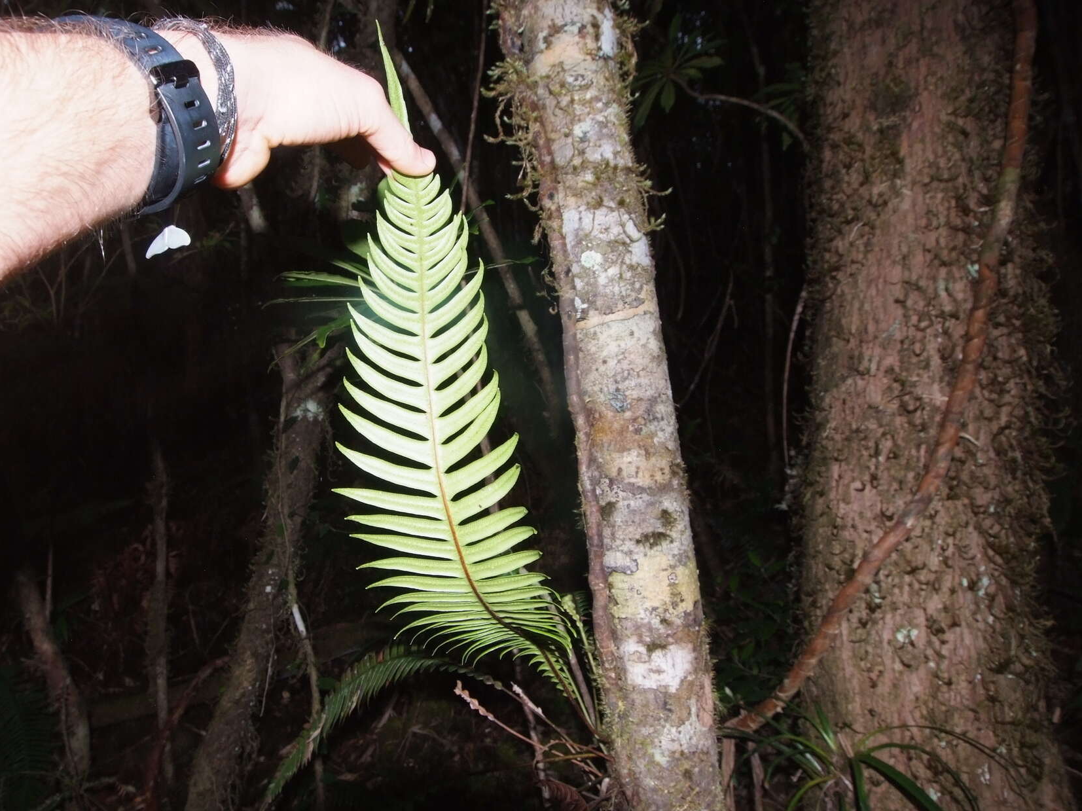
(1) In this image, is the black wristwatch seen at (176, 111) over 27 inches away from the camera? (Y/N)
Solution: N.
(2) Nearer to camera: the point at (986, 378), or the point at (96, 143)?
Solution: The point at (96, 143).
(3) How far off is the point at (430, 509) from whoever took this picture?
Solution: 11.2 inches.
